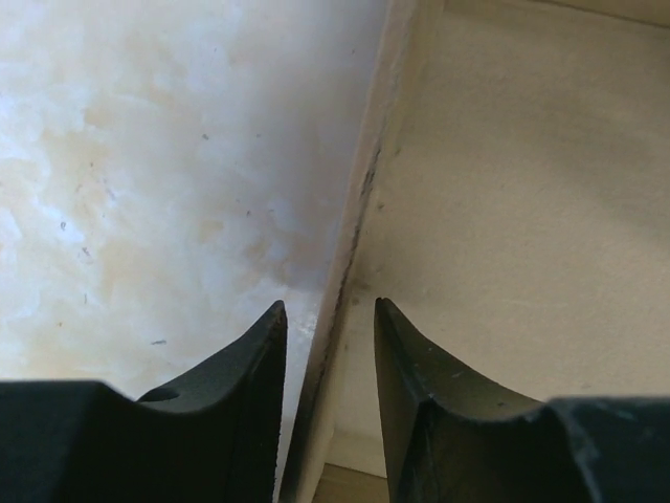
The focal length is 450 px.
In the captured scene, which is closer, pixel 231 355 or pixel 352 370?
pixel 231 355

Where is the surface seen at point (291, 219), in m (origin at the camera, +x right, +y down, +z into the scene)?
(-0.015, -0.011, 0.155)

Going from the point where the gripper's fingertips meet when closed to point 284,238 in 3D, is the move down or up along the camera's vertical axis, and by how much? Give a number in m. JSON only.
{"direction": "up", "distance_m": 0.024}

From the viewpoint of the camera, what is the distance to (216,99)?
0.144m

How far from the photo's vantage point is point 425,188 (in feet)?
0.475

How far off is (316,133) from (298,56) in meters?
0.024

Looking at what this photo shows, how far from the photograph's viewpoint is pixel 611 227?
5.65 inches

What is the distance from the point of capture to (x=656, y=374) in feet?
0.520

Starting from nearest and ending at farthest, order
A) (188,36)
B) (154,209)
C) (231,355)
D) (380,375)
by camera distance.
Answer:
(231,355) → (380,375) → (188,36) → (154,209)

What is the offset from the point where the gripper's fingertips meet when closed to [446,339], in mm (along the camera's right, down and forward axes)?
(40, 12, 13)

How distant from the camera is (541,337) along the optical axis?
0.159m

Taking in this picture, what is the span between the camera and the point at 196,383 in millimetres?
81

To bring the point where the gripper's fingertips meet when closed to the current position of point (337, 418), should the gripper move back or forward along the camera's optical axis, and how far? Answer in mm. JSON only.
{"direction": "forward", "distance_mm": 29}

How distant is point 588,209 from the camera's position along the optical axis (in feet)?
0.467

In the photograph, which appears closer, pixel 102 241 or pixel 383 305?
pixel 383 305

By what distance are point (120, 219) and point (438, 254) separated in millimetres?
113

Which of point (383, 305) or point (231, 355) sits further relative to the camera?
point (383, 305)

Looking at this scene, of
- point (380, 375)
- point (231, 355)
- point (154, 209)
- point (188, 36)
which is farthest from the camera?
point (154, 209)

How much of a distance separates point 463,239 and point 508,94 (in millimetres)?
46

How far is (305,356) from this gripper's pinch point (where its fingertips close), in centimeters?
3.2

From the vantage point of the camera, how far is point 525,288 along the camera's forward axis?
0.153 metres

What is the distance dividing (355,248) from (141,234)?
7.8 cm

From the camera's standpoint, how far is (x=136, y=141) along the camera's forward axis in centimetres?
15.2

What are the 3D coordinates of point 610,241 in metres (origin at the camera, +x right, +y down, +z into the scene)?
(0.089, -0.003, 0.145)

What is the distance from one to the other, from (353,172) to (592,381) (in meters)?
0.114

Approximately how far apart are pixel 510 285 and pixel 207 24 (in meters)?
0.128

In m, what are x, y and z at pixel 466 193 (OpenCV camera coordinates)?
(0.042, -0.018, 0.144)
